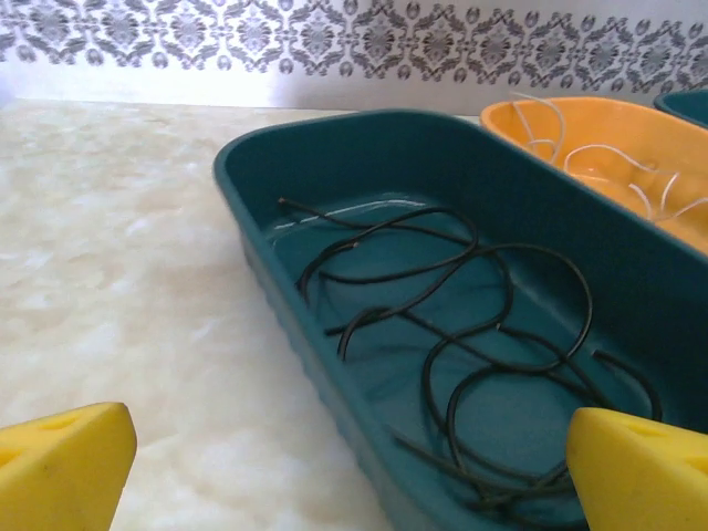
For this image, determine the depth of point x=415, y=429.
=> 17.8 centimetres
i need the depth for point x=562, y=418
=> 18.6 centimetres
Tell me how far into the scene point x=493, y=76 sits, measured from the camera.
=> 45.4 centimetres
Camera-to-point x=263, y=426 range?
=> 17.9 centimetres
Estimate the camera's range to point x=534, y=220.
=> 24.1 centimetres
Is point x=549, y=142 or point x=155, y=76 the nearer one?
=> Point x=549, y=142
